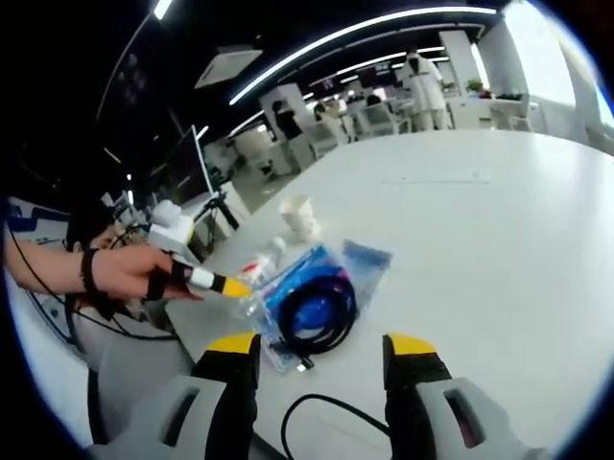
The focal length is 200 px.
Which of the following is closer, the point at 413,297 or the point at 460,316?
the point at 460,316

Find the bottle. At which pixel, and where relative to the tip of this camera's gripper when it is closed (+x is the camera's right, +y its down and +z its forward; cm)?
[257,273], offset (-11.1, 0.2, 20.1)

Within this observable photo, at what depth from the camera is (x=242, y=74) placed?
2.888 metres

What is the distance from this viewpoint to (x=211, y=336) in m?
0.304

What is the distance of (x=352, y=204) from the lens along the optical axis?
0.480 metres

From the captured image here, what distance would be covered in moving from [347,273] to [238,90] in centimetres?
493.8

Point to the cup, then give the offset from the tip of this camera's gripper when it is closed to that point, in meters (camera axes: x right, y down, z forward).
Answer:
(300, 216), offset (-0.042, -0.100, 0.260)

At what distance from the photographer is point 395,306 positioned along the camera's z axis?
0.230 meters

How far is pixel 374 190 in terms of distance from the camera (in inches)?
19.44

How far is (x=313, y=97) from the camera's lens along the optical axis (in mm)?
3015

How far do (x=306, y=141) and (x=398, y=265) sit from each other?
3.351m

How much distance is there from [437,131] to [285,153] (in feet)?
11.365

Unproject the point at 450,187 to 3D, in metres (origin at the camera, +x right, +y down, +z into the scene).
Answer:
(0.300, -0.117, 0.374)

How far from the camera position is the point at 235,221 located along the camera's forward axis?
0.786 meters

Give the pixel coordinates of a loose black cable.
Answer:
(312, 397)

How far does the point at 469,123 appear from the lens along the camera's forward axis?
74.50 inches

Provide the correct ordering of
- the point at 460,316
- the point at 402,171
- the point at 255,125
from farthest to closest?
the point at 255,125 → the point at 402,171 → the point at 460,316

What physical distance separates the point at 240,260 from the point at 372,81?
3341mm

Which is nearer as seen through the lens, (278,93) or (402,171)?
(402,171)

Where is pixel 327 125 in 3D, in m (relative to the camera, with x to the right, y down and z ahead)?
(0.149, -1.569, 2.464)

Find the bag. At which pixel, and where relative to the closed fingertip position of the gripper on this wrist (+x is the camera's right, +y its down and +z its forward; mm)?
(321,302), offset (-4, 30, 138)
